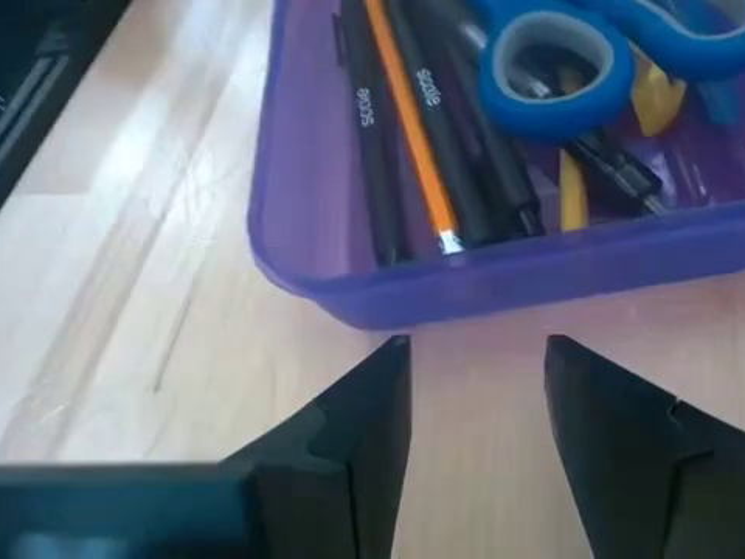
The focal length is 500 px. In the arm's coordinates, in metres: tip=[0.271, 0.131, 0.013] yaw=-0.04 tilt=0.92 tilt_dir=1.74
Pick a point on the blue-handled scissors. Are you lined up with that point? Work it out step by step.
Blue-handled scissors: at (626, 38)
Where the gripper would land if lowered straight down: (504, 390)
Error right in the picture ≈ 0.042 m
Error up in the picture ≈ 0.078 m
Picture right, in the arm's axes = (cos(yaw), sin(yaw)) = (cos(-0.04), sin(-0.04)) = (0.999, -0.040)
Picture up, in the arm's axes = (-sin(yaw), cos(yaw)) = (0.040, 0.999)
Move = error right · picture right + error up · picture up = 0.042 · (0.999, -0.040) + 0.078 · (0.040, 0.999) = (0.045, 0.076) m
Goal = tip + move = (0.271, 0.131) + (0.045, 0.076) = (0.316, 0.207) m
Distance to move = √(0.045² + 0.076²) = 0.088 m
Lined up (within 0.02 m)? 0.088 ≥ 0.02, so no
